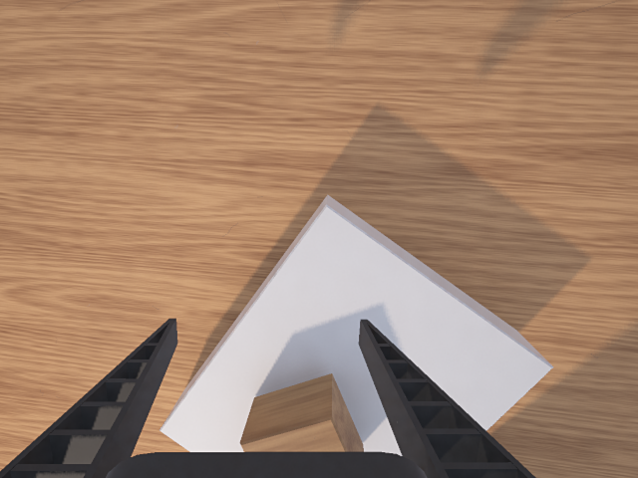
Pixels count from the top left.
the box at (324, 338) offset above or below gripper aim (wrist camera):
1.1 inches down.
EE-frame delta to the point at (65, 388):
5.6 inches to the left; 4.0 inches down; 4.3 inches forward.
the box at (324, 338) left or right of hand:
Right.
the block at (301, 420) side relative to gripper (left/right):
Right.
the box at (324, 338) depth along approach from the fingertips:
1.8 inches.
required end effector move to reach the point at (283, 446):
0.2 inches to the right; 2.4 inches down; 0.5 inches forward.
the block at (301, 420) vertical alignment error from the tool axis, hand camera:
2.0 inches down.
